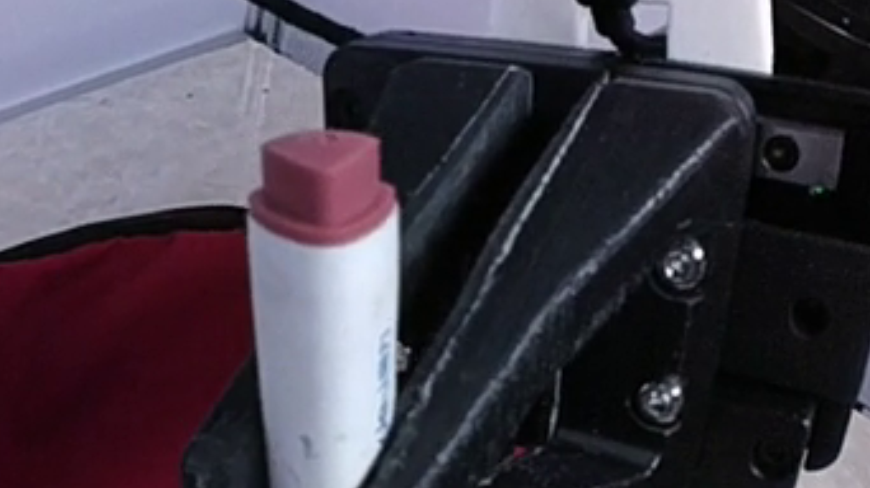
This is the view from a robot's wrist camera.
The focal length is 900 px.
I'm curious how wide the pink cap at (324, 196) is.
about 1.1 cm
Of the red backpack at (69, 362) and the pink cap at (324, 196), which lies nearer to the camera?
the pink cap
